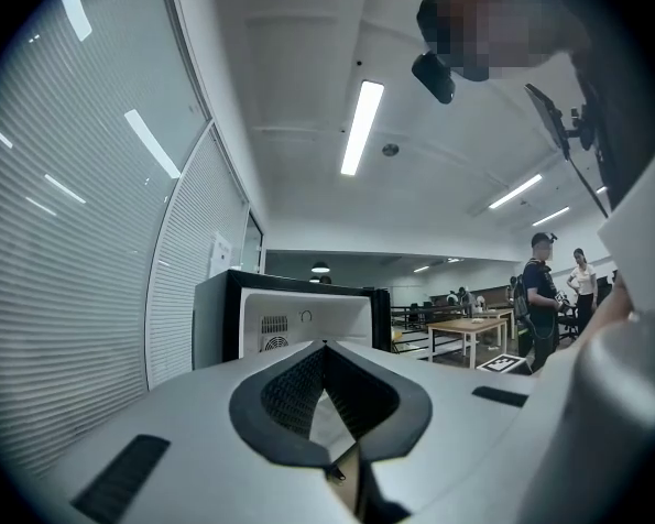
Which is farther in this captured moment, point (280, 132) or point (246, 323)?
point (280, 132)

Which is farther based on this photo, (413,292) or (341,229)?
(413,292)

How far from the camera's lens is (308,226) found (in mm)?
3033

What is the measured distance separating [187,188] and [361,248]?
277.5 centimetres

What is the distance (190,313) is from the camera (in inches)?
33.13

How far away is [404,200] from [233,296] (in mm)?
3940

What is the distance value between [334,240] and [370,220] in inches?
33.97

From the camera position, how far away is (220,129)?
94.1cm

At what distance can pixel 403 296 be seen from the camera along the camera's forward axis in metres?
4.095

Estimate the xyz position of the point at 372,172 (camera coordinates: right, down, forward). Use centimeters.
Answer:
(85.3, -168.2, 285.9)

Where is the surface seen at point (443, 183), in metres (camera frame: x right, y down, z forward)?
(2.525, -1.706, 3.036)

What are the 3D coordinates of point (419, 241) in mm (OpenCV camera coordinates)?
(1982, -433, 3319)

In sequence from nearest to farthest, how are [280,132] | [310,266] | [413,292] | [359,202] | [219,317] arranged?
[219,317], [280,132], [359,202], [310,266], [413,292]

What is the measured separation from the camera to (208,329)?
22.8 centimetres

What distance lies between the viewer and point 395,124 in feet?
6.532

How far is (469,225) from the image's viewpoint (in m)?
3.659

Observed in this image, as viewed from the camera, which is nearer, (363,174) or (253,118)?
(253,118)

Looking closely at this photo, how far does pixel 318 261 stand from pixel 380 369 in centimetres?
381.6

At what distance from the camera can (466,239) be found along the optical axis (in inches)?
140.30

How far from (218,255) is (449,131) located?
3638mm

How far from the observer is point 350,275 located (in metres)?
3.978

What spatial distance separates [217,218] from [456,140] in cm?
368.0

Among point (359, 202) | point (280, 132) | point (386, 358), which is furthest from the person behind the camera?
point (359, 202)
